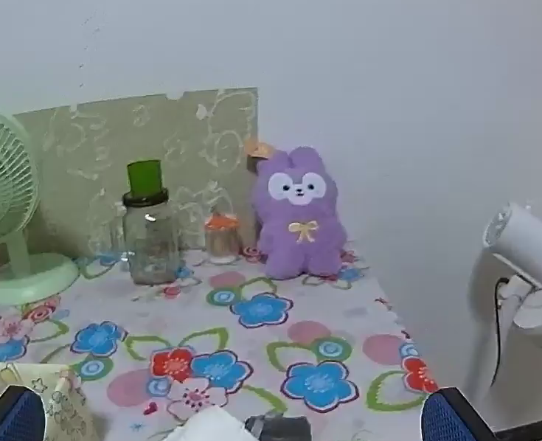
* **lens-to-pixel column 411, row 183 distance:** 0.821 m
* **pixel column 79, row 128 depth (from camera):** 0.737 m
* **pixel column 45, row 147 distance from lens:** 0.740 m
* **pixel column 265, row 127 depth:** 0.769 m
* **distance camera to pixel column 116, row 341:** 0.534 m
* **pixel column 151, row 434 camera range:** 0.381 m
* **pixel column 55, row 242 camera range:** 0.795 m
